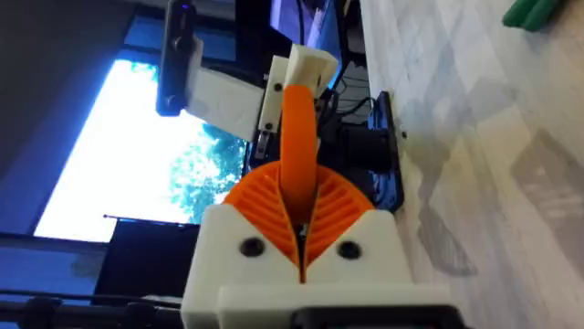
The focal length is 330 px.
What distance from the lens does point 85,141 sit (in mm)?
2650

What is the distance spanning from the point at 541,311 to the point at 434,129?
8.26 inches

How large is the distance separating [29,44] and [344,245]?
377.3 cm

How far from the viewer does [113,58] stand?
3032mm

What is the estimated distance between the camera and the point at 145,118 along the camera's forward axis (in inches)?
112.87

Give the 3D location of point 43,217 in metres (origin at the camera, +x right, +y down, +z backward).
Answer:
(-1.762, 0.402, -2.319)

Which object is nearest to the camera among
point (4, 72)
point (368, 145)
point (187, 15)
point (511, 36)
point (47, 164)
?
point (511, 36)

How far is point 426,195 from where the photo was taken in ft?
1.233

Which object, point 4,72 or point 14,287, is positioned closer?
point 14,287

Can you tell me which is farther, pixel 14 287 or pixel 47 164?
pixel 47 164

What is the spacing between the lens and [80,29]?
121.98 inches

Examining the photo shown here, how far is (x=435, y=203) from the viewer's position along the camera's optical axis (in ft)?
1.161

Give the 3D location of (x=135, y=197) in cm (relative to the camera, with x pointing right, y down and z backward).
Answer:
(-121.8, 29.2, -252.8)

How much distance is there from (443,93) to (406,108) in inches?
3.64

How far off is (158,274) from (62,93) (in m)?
1.910

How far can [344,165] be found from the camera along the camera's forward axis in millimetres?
483

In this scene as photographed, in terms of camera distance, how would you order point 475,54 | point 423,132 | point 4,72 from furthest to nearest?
point 4,72, point 423,132, point 475,54

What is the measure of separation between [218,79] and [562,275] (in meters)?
0.329

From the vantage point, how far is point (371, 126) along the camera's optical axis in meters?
0.556

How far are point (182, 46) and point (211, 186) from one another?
2438 millimetres

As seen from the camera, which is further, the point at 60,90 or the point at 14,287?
the point at 60,90

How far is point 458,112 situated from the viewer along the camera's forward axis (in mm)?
335

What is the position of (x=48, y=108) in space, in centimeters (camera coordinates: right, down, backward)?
(-198.3, -41.0, -266.8)
